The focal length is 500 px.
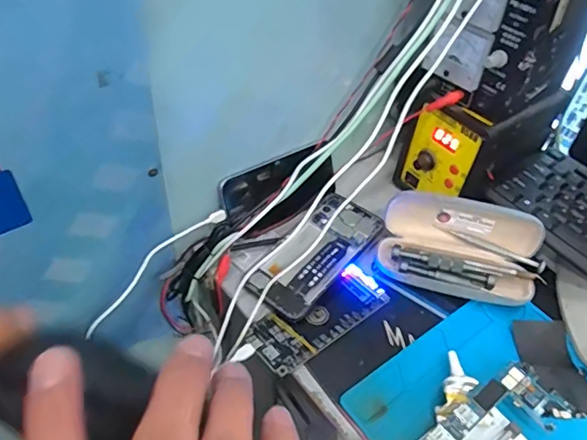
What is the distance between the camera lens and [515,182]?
56.4cm

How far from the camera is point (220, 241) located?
503 mm

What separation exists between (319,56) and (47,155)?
0.907ft

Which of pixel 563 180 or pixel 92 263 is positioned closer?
pixel 92 263

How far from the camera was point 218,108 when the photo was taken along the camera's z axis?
476mm

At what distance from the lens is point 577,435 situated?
1.382 ft

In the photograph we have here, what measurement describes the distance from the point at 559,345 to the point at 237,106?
385 millimetres

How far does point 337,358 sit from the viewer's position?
458mm

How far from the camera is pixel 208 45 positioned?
0.43 m

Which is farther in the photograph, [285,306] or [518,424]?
[285,306]

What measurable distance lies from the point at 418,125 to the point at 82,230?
0.37 meters

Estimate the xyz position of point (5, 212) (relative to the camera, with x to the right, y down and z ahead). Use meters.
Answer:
(-0.221, -0.006, 0.383)

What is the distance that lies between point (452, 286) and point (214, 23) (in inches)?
13.30

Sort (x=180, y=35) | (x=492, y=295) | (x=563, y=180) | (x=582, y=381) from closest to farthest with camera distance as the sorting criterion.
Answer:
(x=180, y=35) → (x=582, y=381) → (x=492, y=295) → (x=563, y=180)

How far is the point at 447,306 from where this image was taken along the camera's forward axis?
50.5 cm

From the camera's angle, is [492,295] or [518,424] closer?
[518,424]

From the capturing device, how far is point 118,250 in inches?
18.64

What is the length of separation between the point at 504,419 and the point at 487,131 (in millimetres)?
268

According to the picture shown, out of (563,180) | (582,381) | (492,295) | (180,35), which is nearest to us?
(180,35)

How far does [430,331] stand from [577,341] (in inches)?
5.54

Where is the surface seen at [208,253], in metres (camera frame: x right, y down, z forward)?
(-0.086, 0.034, 0.508)

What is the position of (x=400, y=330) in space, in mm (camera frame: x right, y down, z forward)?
(104, 107, 487)

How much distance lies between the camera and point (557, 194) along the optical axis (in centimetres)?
55.3
